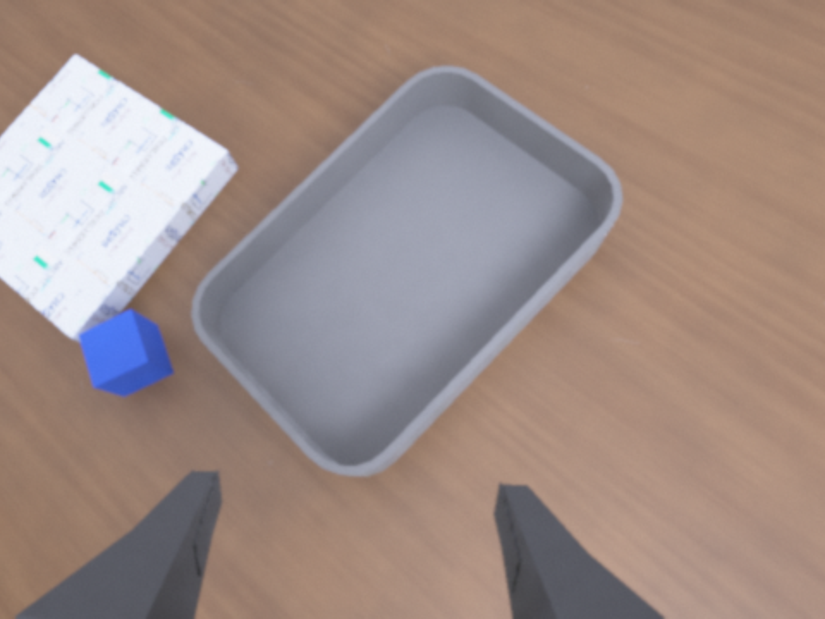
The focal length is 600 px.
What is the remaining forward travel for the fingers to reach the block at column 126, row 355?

145 millimetres.

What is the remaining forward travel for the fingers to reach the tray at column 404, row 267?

192 millimetres.

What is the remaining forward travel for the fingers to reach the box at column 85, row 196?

228 millimetres.

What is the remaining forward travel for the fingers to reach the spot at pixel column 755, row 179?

209 millimetres.

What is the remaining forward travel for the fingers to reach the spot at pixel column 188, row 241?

222 millimetres.

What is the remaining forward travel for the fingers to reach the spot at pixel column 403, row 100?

239 millimetres.

